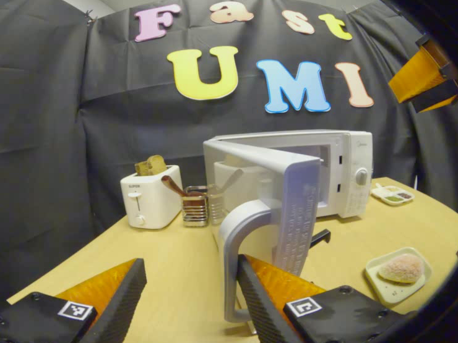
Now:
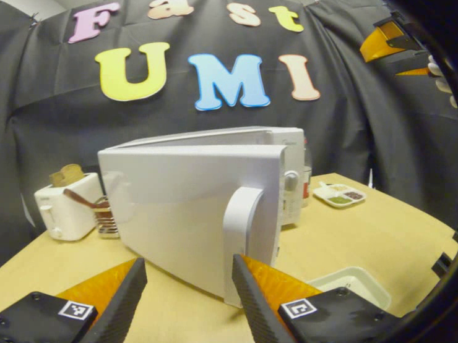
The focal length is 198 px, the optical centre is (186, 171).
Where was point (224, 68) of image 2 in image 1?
[289, 74]
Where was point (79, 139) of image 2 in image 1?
[153, 133]
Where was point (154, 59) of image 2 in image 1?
[225, 62]
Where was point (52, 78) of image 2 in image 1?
[123, 74]
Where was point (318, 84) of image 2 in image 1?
[371, 92]
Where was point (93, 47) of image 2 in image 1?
[162, 46]
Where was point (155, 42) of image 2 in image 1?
[223, 45]
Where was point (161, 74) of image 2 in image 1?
[233, 76]
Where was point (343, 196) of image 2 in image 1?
[396, 196]
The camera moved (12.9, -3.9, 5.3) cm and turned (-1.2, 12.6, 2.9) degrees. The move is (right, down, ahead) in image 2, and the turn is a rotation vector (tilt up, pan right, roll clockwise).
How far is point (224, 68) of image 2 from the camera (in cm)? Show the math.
Same point in image 1: (289, 74)
Lens distortion: too large to triangulate
Estimated depth ≈ 81.3 cm
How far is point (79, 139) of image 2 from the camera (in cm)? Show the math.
Same point in image 1: (153, 133)
Lens distortion: too large to triangulate
Estimated depth ≈ 79.2 cm
